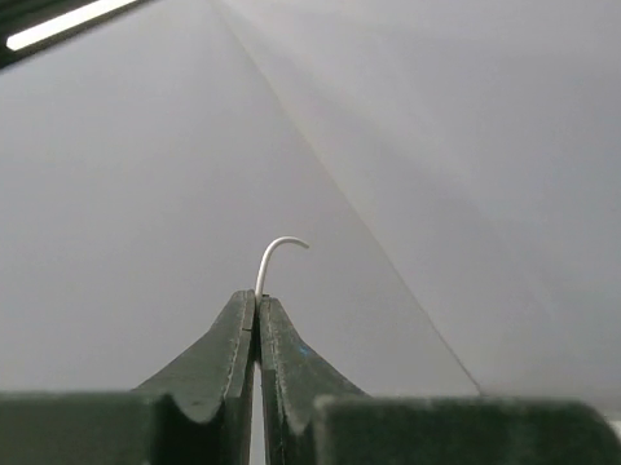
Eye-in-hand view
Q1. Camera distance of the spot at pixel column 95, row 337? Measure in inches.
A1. 25.8 in

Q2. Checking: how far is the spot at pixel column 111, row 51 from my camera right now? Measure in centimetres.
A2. 76.1 cm

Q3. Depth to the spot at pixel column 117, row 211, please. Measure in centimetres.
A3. 71.1 cm

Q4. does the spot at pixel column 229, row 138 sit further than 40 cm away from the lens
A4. yes

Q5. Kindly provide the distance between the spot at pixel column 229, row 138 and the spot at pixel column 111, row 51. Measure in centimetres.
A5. 22.8 cm

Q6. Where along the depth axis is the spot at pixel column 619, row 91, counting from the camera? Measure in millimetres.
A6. 621 mm

